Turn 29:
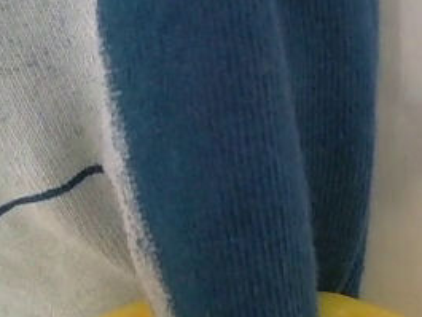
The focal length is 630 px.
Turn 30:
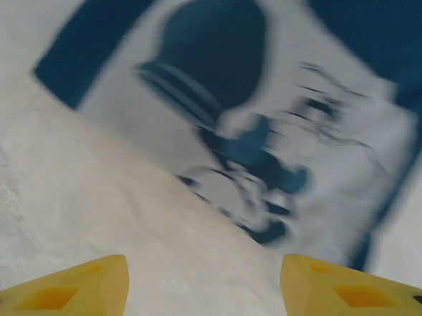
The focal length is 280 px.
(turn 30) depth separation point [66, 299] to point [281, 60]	8.6 centimetres.
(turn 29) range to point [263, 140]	7.3 centimetres.
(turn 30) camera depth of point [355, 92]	17.0 centimetres.
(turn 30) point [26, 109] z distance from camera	14.7 centimetres.
